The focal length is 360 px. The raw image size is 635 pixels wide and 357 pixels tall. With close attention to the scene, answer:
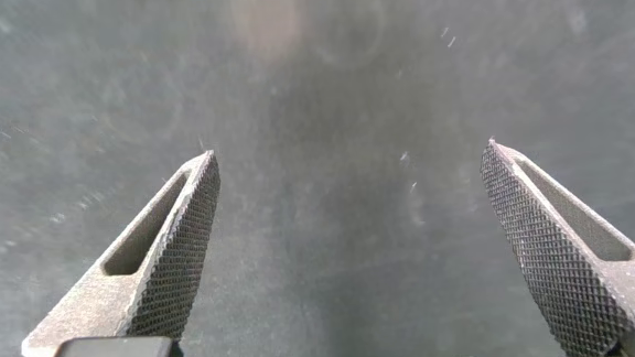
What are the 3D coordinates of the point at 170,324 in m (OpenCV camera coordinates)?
(-0.035, 0.035, 0.086)

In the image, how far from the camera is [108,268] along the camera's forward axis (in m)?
0.08

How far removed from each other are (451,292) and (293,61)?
0.23 meters

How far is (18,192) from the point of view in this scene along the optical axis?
0.27m

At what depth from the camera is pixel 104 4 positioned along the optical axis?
0.957 feet

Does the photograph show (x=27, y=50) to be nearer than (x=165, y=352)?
No

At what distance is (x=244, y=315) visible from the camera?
0.26 metres

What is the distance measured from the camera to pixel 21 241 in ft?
0.86

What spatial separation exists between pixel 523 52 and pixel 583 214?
11.18 inches

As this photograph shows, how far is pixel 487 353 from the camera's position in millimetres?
272

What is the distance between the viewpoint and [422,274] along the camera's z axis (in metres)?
0.28

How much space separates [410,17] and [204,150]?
213 millimetres

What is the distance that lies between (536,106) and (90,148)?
14.62 inches

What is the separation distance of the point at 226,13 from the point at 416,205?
0.23m

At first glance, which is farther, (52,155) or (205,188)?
(52,155)

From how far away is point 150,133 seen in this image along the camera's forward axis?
280 millimetres

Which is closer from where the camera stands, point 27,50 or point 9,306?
point 9,306

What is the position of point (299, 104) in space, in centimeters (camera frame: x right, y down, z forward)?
(-1.5, -6.1, 29.0)

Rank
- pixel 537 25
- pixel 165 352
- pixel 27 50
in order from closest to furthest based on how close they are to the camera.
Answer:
pixel 165 352
pixel 27 50
pixel 537 25

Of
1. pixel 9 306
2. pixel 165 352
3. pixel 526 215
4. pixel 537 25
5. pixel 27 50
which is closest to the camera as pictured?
pixel 165 352

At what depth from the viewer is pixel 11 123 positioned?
0.899ft

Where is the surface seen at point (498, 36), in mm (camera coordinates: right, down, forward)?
(164, -128, 314)

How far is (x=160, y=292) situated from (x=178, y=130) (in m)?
0.22
